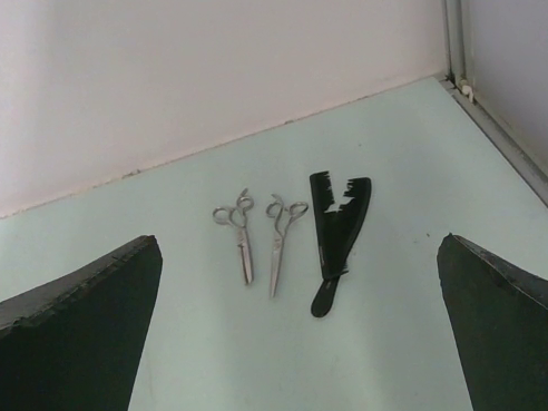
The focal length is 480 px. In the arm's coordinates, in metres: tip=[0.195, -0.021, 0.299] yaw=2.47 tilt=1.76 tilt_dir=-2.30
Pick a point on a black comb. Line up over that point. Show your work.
Black comb: pixel (336, 223)
Going straight down, the gripper lands: below the picture
Offset right in the picture ≈ -0.036 m
Offset up in the picture ≈ 0.304 m
Picture right, in the arm's axes = (cos(yaw), sin(yaw)) = (cos(2.47), sin(2.47)) = (-0.783, 0.622)
Picture up, in the arm's axes = (-sin(yaw), cos(yaw)) = (-0.622, -0.783)
Move = offset right * picture right + offset up * picture up = -0.036 * (-0.783, 0.622) + 0.304 * (-0.622, -0.783) = (-0.161, -0.260) m
Goal = tip + move = (0.195, -0.021) + (-0.161, -0.260) = (0.034, -0.281) m
Length of the move = sqrt((-0.161)^2 + (-0.260)^2) = 0.306 m
Lined up before moving (within 0.02 m)? 0.306 >= 0.02, so no
